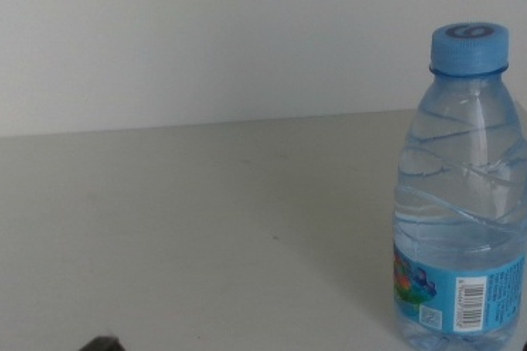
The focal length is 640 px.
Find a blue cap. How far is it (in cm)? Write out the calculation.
Location: (469, 47)
Edge pixels: (431, 49), (509, 49)
Size in the image = 509 - 431 = 78 px
Physical size: about 3.2 cm
Distance from the camera = focal length * physical size / size in the image = 640 * 3.2 / 78 = 26.3 cm
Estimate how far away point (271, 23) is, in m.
0.586
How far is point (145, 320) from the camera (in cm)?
38.7
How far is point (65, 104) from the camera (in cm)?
62.7
